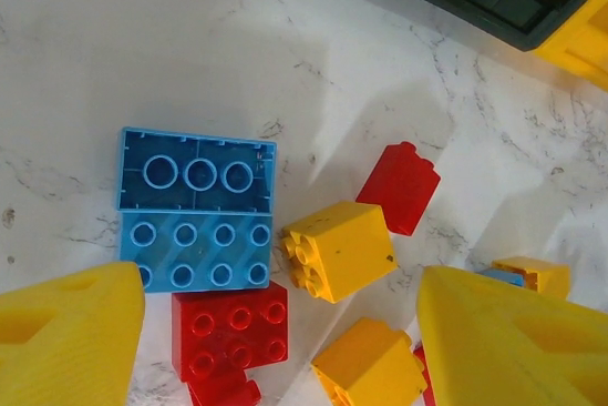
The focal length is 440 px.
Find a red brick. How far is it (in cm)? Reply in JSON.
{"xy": [228, 330], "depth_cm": 17.8}
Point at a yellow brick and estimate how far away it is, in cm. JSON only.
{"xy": [369, 369], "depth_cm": 19.5}
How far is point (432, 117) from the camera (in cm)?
25.8
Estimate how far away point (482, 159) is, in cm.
27.5
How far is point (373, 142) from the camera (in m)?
0.239
